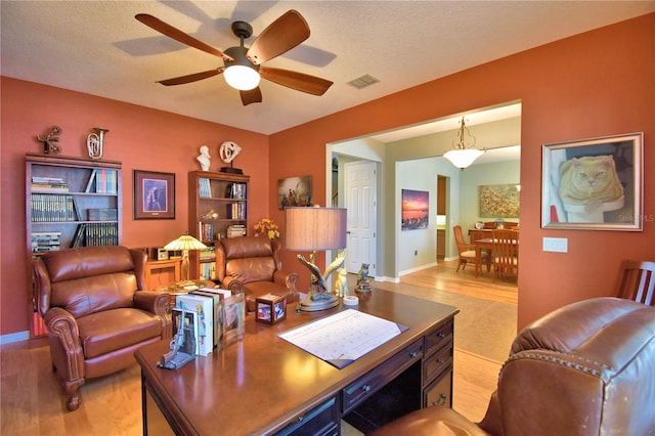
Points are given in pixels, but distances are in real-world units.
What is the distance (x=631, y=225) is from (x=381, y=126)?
231cm

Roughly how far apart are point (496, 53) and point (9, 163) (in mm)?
4742

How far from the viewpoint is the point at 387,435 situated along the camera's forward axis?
1.02 m

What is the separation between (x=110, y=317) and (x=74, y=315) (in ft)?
1.12

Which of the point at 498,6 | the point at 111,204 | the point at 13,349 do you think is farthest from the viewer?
the point at 111,204

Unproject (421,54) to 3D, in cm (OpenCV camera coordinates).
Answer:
(79, -138, 245)

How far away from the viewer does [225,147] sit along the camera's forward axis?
4.36 meters

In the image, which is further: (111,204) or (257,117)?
(257,117)

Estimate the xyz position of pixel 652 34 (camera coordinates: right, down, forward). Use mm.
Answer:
(2150, -1216, 1917)

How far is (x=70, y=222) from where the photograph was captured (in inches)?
119

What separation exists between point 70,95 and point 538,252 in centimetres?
492

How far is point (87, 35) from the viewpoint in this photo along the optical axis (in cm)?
218

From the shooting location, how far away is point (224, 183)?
451cm

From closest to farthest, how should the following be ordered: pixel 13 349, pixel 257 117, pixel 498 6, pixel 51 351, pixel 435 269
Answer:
pixel 498 6 → pixel 51 351 → pixel 13 349 → pixel 257 117 → pixel 435 269

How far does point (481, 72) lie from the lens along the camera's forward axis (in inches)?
103

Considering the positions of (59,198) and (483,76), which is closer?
(483,76)

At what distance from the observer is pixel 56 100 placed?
3.13 meters

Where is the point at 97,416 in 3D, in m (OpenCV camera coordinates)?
(-1.52, 1.31, 1.92)

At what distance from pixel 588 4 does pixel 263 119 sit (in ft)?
11.5

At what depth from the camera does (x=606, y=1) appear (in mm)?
1832

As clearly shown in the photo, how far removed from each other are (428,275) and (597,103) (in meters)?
4.38

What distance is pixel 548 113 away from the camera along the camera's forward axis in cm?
228
